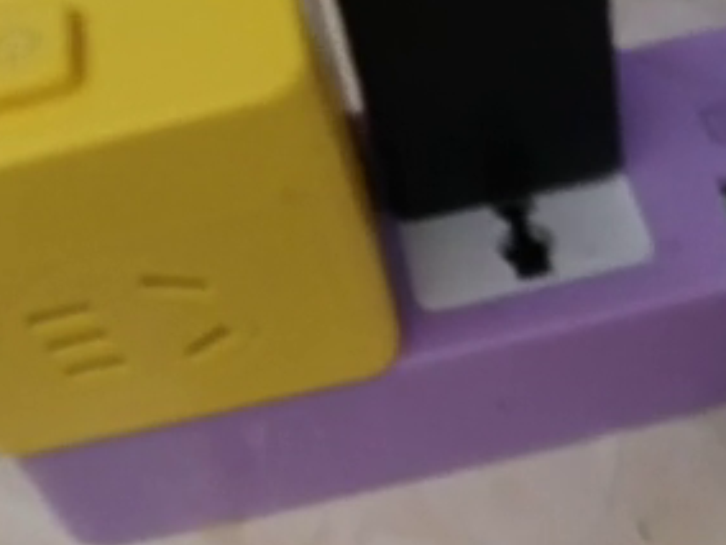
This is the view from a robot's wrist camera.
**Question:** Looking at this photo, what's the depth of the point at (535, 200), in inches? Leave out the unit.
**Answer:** 7.3

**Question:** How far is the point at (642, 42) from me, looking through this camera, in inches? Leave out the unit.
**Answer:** 9.6

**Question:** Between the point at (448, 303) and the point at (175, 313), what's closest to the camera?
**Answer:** point at (175, 313)

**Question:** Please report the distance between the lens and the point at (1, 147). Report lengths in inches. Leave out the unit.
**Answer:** 5.0

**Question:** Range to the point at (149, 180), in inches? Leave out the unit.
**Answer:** 5.2

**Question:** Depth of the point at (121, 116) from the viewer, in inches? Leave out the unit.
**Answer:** 5.0

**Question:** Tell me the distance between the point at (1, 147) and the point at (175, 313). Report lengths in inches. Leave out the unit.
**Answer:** 1.3

